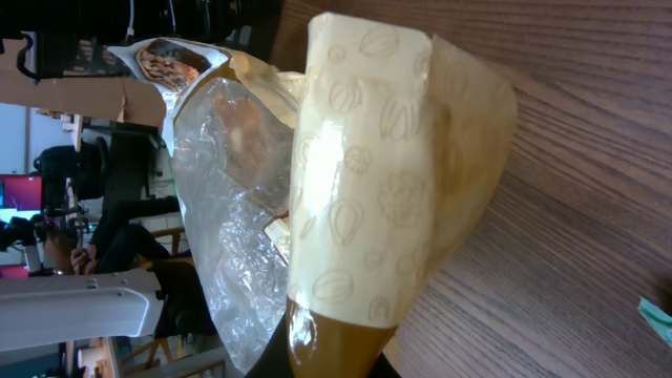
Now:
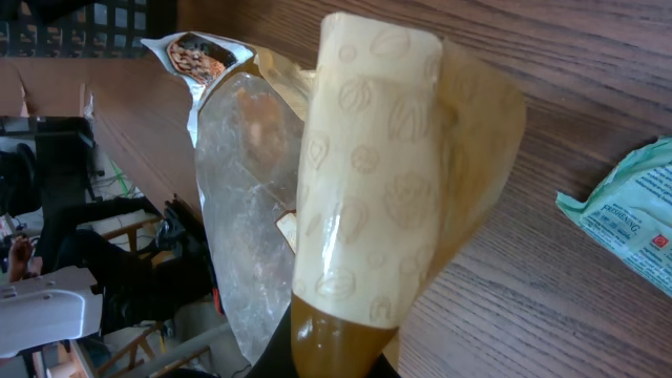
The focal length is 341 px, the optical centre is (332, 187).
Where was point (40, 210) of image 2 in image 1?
[102, 199]
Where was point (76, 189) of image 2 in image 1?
[135, 185]
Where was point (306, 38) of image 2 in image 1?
hidden
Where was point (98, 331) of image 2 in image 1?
[152, 334]
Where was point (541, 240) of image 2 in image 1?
[613, 344]
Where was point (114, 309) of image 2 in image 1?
[171, 317]
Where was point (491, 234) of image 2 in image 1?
[556, 325]
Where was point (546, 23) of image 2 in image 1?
[643, 129]
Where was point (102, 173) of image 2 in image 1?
[160, 174]
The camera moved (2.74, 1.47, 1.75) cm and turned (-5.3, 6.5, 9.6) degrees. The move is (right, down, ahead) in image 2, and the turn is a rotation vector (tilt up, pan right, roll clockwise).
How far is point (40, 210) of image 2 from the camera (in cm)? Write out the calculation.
Same point in image 1: (102, 199)
Lens distortion: small
Corrected for the turn = (102, 199) rotated by (5.3, -6.5, -9.6) degrees = (45, 212)
Parallax in x = 45 - 40 = 5 px, too small to triangulate
Estimated depth ≈ 254.5 cm
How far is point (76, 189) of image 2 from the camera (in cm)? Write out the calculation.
Same point in image 1: (135, 185)
Lens distortion: small
Corrected for the turn = (135, 185) rotated by (5.3, -6.5, -9.6) degrees = (80, 191)
Parallax in x = 80 - 76 = 4 px, too small to triangulate
Estimated depth ≈ 274.9 cm
